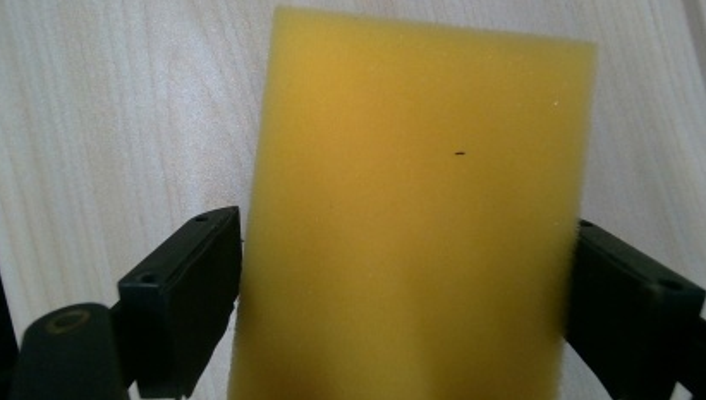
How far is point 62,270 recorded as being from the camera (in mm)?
112

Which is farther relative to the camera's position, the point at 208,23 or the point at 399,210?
the point at 208,23

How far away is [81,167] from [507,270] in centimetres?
12.1

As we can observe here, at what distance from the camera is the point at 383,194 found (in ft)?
0.216

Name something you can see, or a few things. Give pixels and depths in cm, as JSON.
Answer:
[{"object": "yellow sponge", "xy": [414, 225], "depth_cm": 6.6}]

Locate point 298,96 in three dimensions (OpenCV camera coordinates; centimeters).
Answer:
(-1.1, -2.1, 7.7)

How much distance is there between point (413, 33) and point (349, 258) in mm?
49

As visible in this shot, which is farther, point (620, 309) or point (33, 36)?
point (33, 36)

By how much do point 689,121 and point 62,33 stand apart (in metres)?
0.193

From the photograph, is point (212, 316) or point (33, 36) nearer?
point (212, 316)

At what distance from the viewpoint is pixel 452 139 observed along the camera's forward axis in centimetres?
6.7

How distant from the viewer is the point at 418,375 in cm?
6.6

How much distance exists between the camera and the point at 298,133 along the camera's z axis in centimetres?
7.2

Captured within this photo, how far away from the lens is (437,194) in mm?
66

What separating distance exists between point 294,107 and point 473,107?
36 mm

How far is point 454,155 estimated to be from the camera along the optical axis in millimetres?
67

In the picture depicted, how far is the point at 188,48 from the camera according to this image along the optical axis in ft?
0.369

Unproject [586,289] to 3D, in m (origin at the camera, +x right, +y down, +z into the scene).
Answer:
(0.045, 0.017, 0.072)
